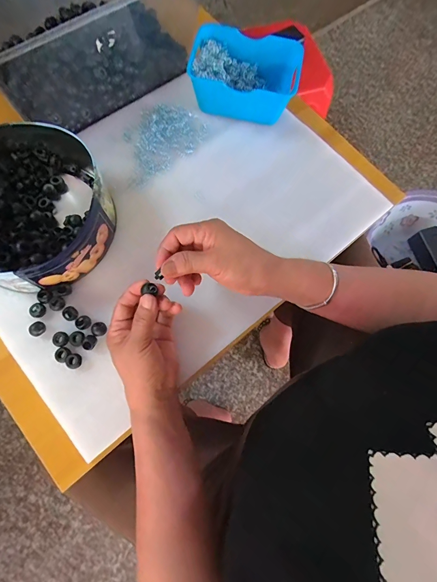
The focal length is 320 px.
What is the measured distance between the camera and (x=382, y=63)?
115.0 cm

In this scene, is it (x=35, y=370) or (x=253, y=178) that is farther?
(x=253, y=178)

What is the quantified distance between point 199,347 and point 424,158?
1151mm

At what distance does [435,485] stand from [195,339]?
0.27 meters

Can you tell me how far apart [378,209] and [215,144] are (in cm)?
25.4

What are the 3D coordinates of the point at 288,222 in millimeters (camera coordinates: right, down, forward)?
(102, -100, 467)

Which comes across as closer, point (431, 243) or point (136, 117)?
point (136, 117)

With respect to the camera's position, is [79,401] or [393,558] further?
[79,401]

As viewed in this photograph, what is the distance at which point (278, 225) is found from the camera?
1.535ft

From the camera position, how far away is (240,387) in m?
0.87

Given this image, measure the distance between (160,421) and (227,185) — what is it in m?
0.33

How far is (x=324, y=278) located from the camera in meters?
0.34

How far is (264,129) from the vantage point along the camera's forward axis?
1.606 feet

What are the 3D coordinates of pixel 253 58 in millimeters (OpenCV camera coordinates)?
(53, -345, 475)

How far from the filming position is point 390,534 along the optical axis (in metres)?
0.16

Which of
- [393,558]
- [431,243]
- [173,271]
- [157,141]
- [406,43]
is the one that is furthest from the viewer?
[406,43]

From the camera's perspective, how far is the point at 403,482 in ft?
0.57

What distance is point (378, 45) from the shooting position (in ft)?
3.78

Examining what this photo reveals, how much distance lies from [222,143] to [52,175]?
24.2 centimetres

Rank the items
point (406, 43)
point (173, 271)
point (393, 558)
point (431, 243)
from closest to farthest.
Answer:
1. point (393, 558)
2. point (173, 271)
3. point (431, 243)
4. point (406, 43)

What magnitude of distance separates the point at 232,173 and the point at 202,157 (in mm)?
49

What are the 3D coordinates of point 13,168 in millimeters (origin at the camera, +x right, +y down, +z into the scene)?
(-261, -157, 409)

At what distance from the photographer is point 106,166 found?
454 mm
